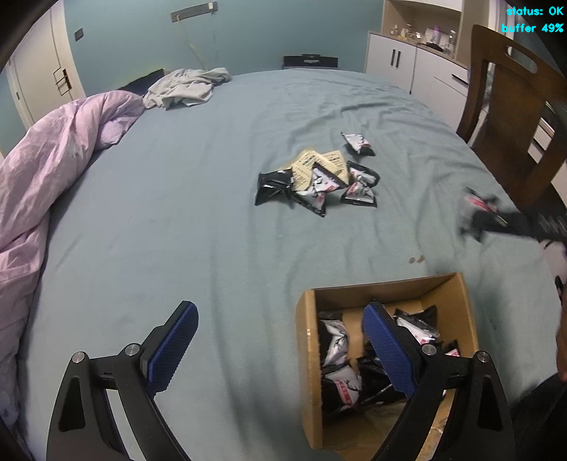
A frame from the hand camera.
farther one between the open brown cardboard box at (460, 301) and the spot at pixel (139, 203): the spot at pixel (139, 203)
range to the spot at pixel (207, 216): 29.8cm
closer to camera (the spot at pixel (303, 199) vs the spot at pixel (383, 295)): the spot at pixel (383, 295)
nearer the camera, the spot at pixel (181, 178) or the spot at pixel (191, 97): the spot at pixel (181, 178)
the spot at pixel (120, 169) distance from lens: 38.0cm
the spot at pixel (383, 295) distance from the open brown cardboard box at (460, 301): 9.0cm
